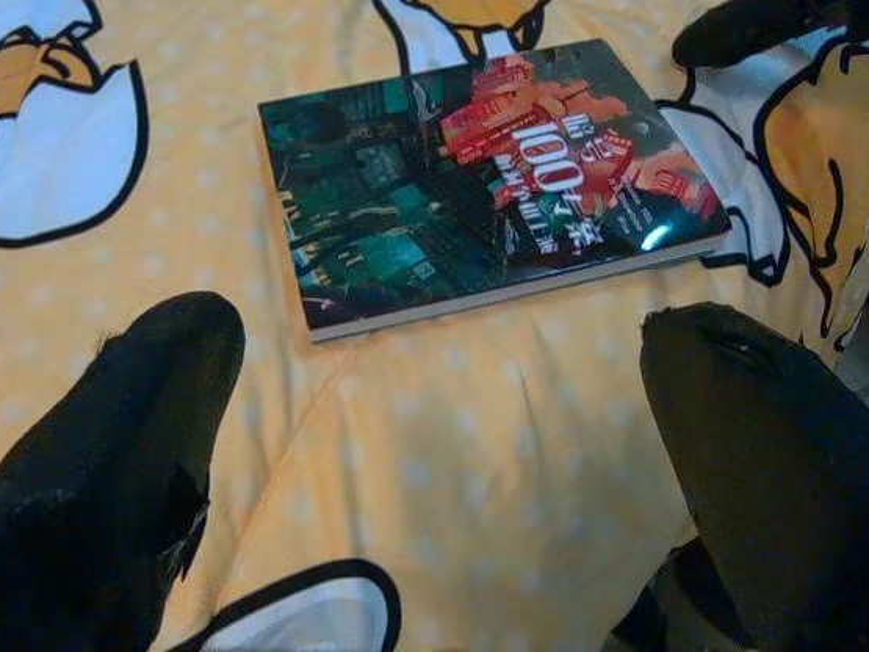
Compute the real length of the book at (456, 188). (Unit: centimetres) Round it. 20
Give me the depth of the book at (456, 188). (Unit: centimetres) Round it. 31
